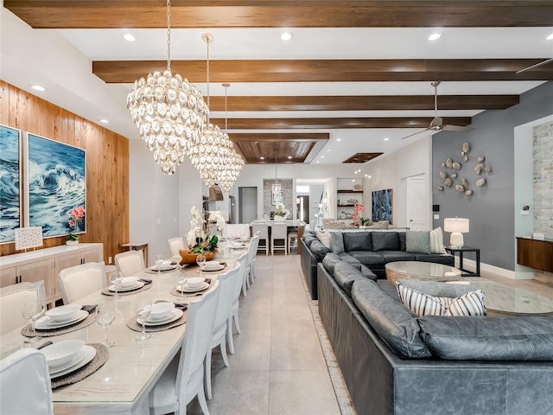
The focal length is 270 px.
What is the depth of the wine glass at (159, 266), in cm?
279.2
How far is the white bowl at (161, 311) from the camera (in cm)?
167.0
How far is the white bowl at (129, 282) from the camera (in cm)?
225.1
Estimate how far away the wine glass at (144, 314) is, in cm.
147.2
